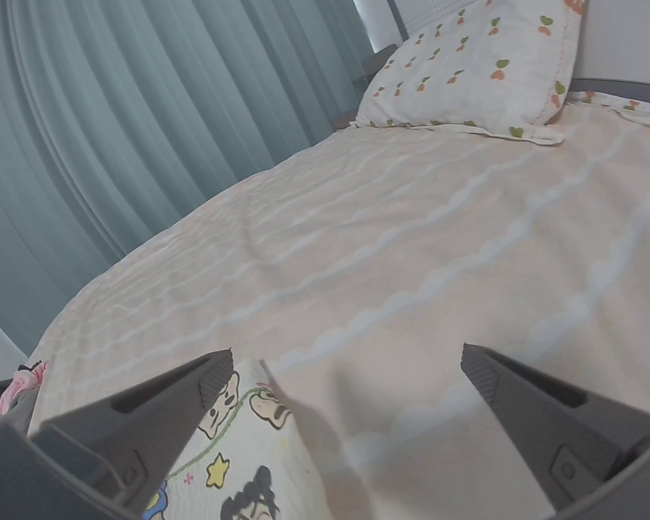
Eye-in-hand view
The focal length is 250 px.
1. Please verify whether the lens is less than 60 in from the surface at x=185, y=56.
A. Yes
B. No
A.
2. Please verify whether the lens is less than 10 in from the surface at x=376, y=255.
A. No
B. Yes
B.
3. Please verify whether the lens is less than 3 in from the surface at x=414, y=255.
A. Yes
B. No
B.
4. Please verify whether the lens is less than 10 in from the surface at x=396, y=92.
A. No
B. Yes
A.
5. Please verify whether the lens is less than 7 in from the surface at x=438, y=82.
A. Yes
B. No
B.
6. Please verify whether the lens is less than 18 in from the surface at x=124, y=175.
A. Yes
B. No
B.
